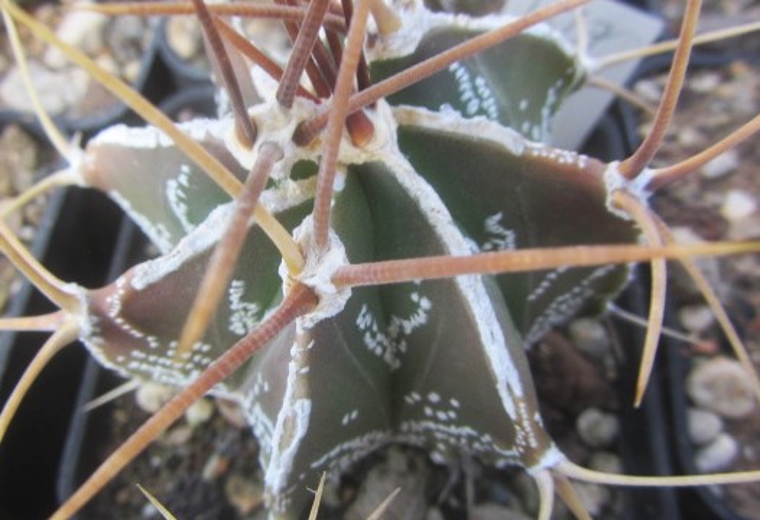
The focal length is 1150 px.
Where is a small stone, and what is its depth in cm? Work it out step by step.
Position in the image: (77, 36)
Endpoints: (45, 64), (104, 15)
Apparent size = sqrt((104 - 45)^2 + (64 - 15)^2) = 77 px
True size ≈ 1.2 cm
Depth = focal length * true size / apparent size = 1150 * 1.2 / 77 = 17.9 cm
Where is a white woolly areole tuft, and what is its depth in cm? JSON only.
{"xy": [321, 275], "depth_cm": 9.2}
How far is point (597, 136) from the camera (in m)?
0.157
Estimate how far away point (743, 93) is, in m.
0.160
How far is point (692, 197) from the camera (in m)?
0.153
